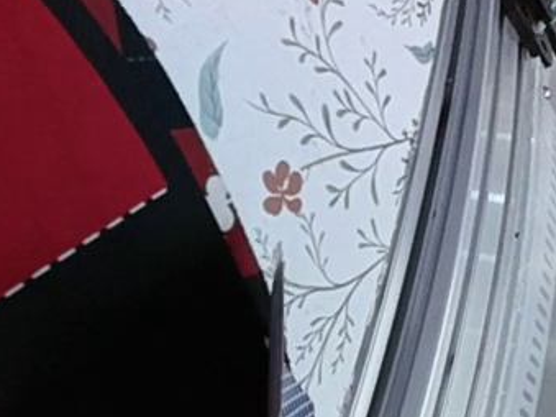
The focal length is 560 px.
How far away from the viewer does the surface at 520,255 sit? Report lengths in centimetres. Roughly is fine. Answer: 30 centimetres
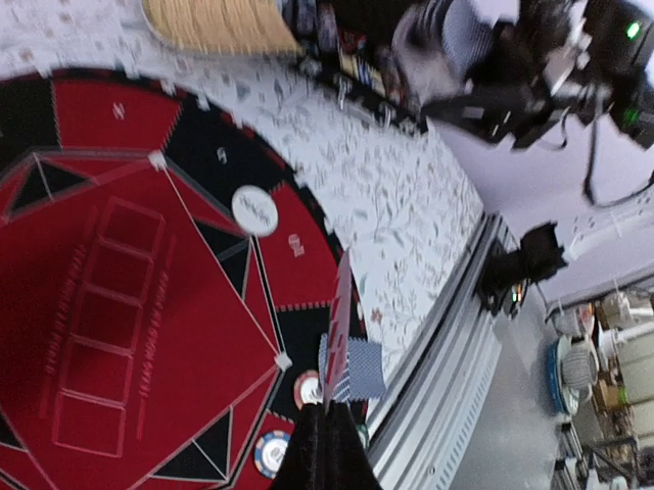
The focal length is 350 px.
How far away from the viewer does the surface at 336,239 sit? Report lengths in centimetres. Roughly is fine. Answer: 37 centimetres
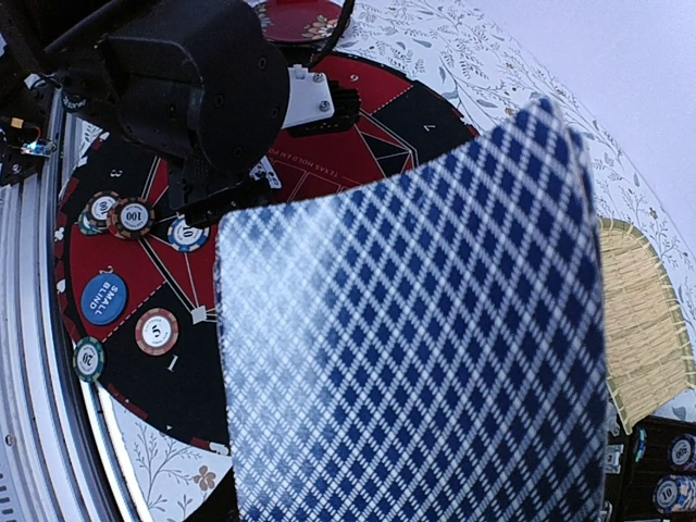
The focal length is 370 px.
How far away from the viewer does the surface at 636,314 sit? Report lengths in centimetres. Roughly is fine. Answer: 31 centimetres
